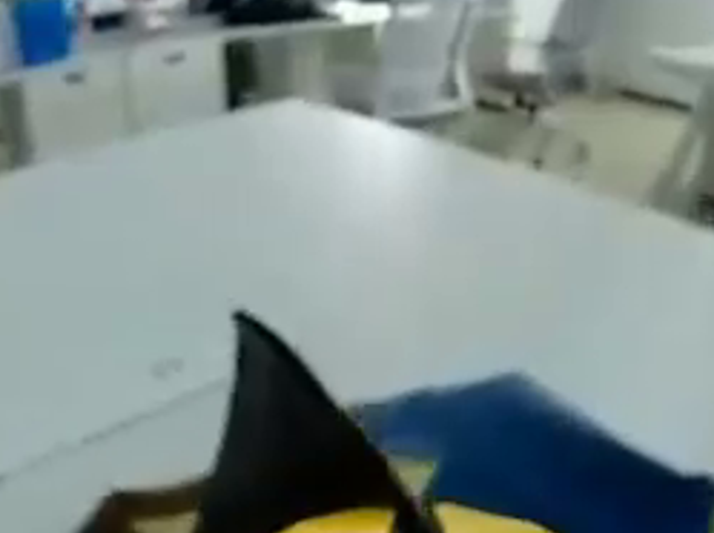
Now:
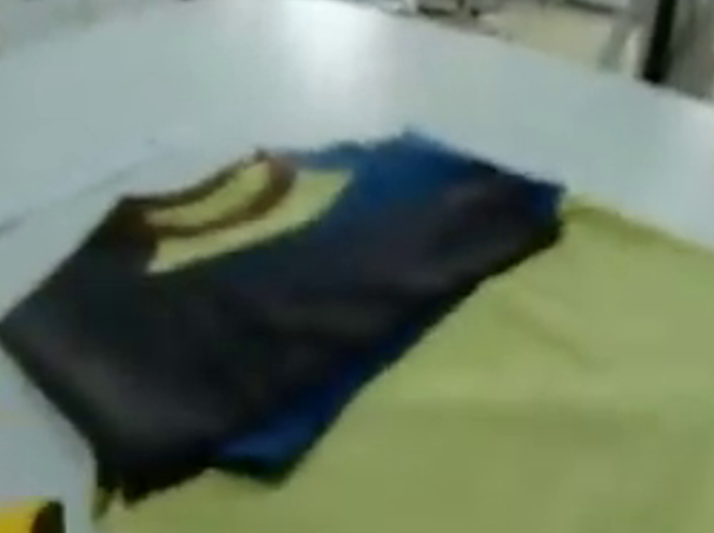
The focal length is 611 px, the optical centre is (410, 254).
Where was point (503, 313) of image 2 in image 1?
out of view
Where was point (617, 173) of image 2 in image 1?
out of view
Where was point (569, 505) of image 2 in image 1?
out of view
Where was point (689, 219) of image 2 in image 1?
out of view
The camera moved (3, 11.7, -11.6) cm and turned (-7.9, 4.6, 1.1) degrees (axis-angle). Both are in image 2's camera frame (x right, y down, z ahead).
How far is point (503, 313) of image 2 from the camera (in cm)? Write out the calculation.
Same point in image 1: out of view, so can't triangulate
Depth: about 30.6 cm
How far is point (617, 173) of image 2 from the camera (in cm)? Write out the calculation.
Same point in image 1: out of view, so can't triangulate
Depth: about 44.6 cm
